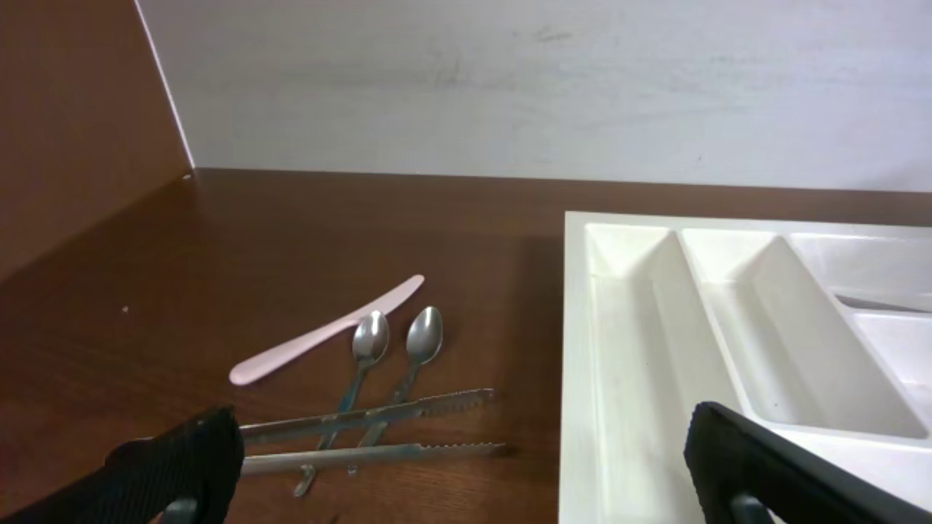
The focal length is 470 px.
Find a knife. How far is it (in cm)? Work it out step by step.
Location: (254, 368)
Endpoints: (230, 380), (418, 286)
Apparent size = sqrt((418 - 230)^2 + (380 - 286)^2) = 210 px
True size: about 16.4 cm
Distance from the camera = focal length * true size / apparent size = 470 * 16.4 / 210 = 36.7 cm
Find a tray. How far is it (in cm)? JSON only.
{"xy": [709, 319], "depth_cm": 30.2}
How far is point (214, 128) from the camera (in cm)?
66.2
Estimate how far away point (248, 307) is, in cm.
40.9
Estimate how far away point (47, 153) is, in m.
0.508
